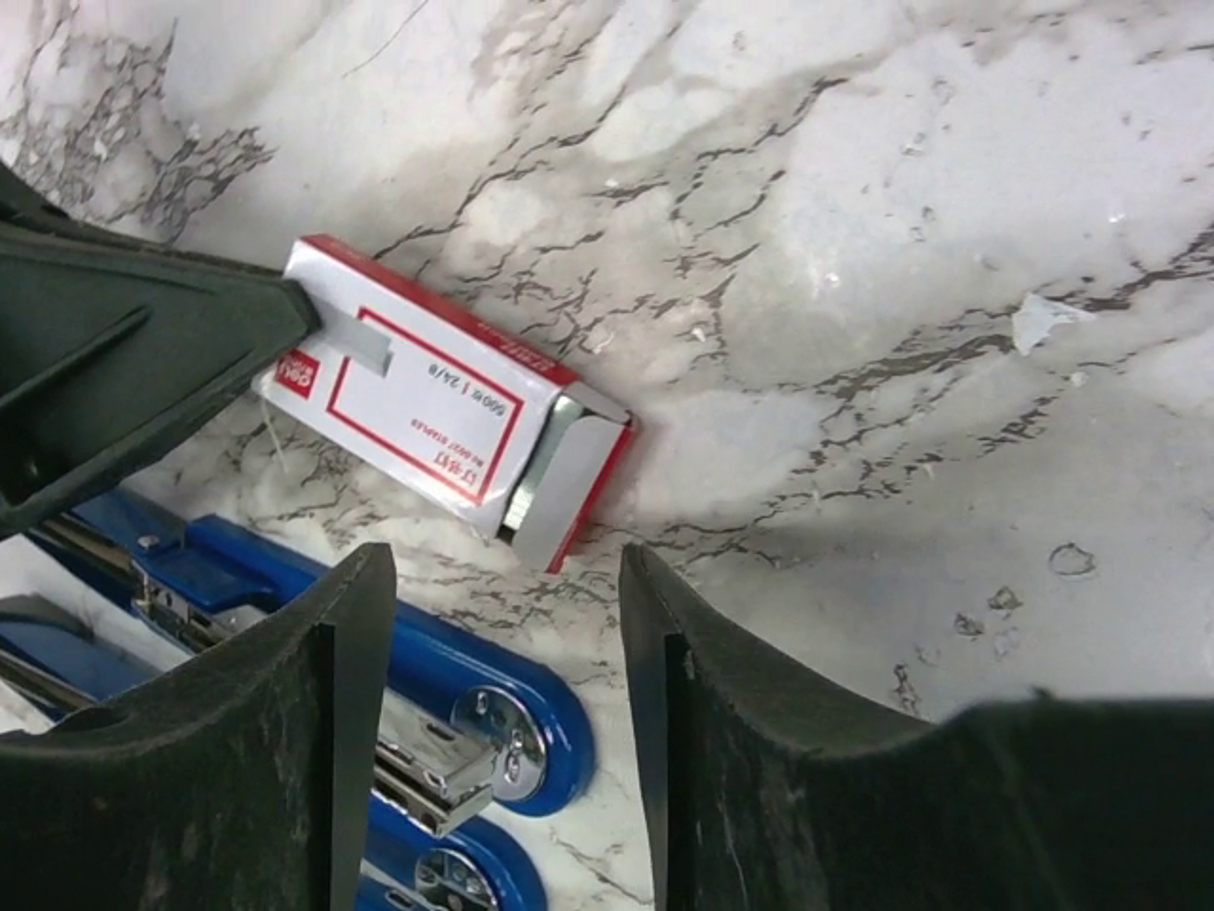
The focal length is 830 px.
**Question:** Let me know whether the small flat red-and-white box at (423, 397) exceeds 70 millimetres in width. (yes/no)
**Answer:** no

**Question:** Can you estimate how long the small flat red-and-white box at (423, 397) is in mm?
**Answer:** 71

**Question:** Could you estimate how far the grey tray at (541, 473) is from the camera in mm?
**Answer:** 169

